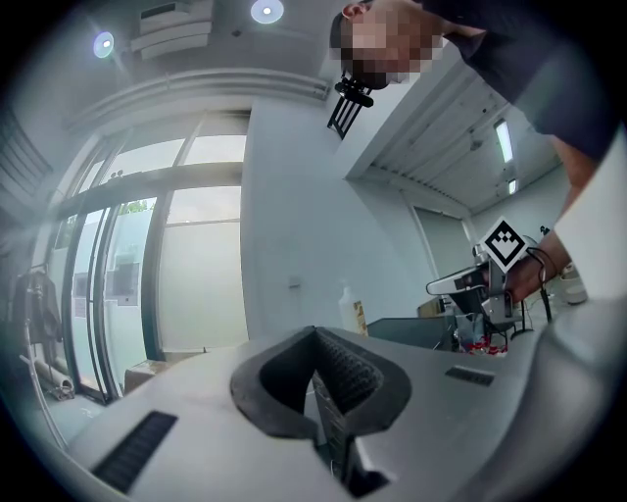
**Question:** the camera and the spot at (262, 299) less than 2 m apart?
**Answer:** Yes

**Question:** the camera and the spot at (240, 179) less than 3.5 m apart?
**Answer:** Yes

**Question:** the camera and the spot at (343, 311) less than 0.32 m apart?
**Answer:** No

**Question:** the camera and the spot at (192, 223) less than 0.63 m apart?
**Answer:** No

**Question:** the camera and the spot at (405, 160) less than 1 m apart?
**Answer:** No

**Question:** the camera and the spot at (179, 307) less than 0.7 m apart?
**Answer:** No

